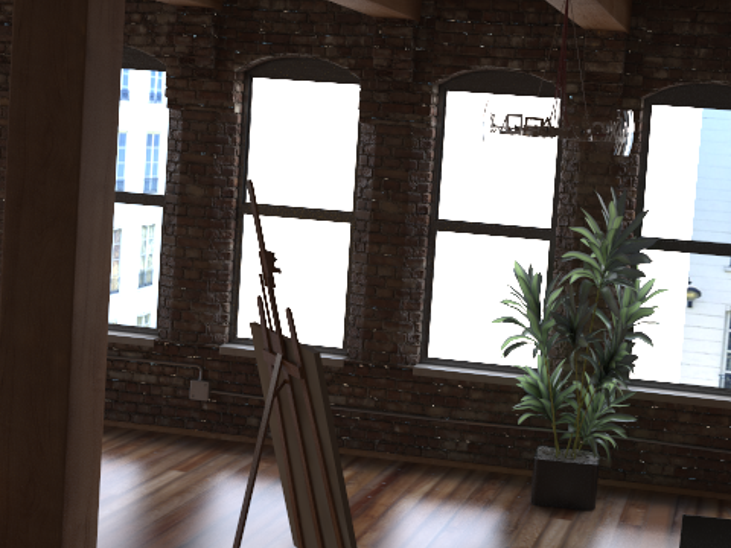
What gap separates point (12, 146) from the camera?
198 inches

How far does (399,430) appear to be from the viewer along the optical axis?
9.74 m

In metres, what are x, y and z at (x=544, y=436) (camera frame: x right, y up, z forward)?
(1.26, -1.14, 9.44)

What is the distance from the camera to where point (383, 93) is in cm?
952

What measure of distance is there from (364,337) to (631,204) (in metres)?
2.13

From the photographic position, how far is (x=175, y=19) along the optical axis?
9719mm

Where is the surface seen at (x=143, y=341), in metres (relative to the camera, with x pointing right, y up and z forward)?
(-1.63, -0.50, 10.23)

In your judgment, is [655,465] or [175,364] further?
[175,364]

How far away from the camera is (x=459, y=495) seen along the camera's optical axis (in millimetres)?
8883

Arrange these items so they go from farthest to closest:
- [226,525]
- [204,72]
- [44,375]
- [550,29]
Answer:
[204,72]
[550,29]
[226,525]
[44,375]

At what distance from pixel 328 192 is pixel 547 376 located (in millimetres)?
2223

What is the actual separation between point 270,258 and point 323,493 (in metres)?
0.90

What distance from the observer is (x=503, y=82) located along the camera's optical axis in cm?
947

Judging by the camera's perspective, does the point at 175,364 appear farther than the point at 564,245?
Yes

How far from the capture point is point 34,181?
5.03 meters

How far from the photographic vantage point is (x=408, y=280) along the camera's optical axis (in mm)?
9651

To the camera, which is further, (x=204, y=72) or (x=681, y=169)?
(x=204, y=72)

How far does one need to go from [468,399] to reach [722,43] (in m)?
3.04

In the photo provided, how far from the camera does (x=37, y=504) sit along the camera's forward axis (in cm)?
513

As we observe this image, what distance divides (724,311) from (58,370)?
17.9 ft

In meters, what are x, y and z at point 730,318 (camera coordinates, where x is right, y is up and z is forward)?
(2.52, -0.31, 9.17)

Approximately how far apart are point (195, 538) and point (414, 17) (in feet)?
12.5

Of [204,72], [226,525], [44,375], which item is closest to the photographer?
[44,375]
